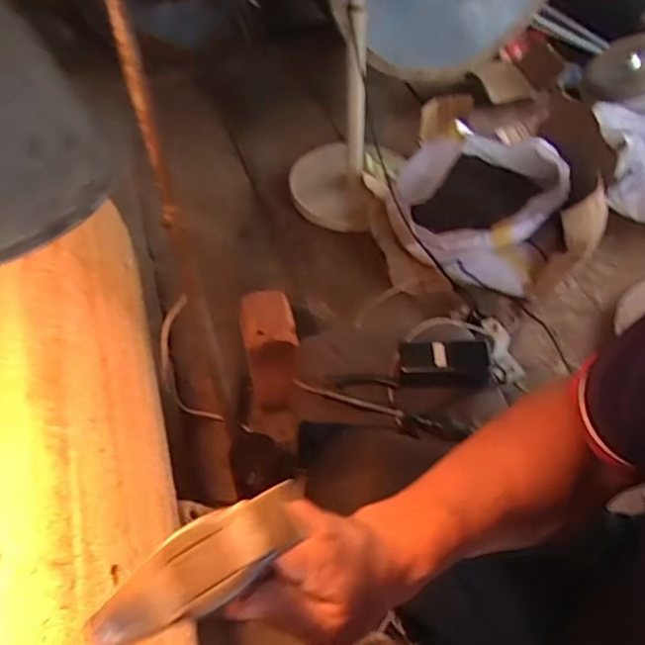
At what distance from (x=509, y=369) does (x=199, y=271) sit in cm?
74.7

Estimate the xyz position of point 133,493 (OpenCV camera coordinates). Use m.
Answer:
(-0.150, 0.135, 0.444)

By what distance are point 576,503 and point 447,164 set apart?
1.055 meters

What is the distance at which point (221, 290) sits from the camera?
1399 millimetres

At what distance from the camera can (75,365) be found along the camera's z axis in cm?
45.7

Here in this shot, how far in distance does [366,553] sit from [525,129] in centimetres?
143.1

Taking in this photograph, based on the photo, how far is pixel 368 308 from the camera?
115.2cm

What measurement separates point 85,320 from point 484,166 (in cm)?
99.6

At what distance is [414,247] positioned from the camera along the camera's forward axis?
1241mm

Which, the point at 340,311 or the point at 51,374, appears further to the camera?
the point at 340,311

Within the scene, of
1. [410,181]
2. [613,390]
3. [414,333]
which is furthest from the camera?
[410,181]

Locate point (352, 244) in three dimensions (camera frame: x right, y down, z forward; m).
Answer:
(0.074, -0.192, 1.384)

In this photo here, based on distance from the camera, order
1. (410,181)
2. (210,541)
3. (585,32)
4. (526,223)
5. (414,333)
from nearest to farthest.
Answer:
1. (210,541)
2. (414,333)
3. (526,223)
4. (410,181)
5. (585,32)

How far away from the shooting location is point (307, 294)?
1.210m

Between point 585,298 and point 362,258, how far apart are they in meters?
0.520

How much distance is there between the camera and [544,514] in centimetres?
39.6

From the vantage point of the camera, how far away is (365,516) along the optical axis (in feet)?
1.218

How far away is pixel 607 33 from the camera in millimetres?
1683

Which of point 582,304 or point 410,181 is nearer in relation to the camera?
point 582,304

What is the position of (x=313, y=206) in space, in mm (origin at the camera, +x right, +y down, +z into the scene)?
(-22, -275, 1328)

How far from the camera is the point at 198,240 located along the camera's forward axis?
1.314m

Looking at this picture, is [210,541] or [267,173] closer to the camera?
[210,541]

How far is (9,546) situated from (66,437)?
0.310 feet
